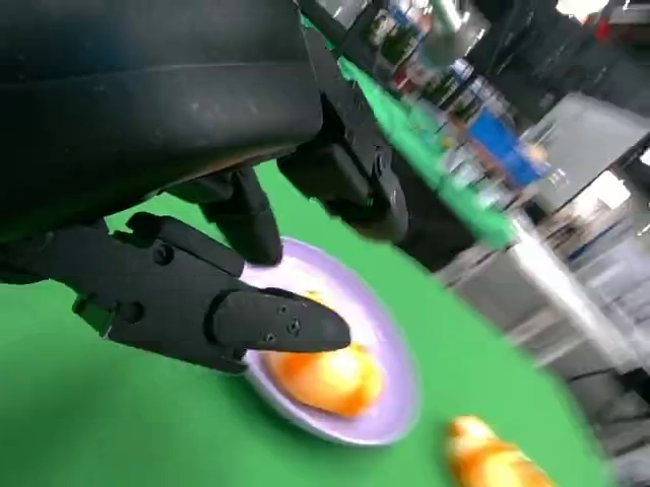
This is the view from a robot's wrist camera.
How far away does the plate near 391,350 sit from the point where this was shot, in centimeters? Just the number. 38.0
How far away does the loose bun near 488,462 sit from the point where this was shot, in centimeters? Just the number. 32.4
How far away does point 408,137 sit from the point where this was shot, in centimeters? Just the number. 104.1
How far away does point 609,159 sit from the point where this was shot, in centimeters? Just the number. 125.2
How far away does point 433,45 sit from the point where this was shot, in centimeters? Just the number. 155.5
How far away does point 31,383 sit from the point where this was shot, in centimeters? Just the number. 18.2
